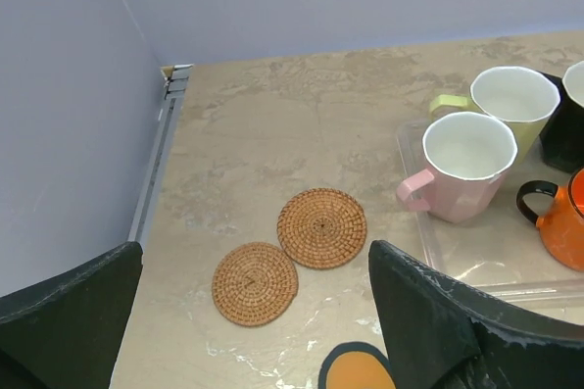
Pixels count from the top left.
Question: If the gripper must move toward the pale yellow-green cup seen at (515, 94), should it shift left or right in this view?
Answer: Right.

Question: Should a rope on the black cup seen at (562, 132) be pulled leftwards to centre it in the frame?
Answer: Yes.

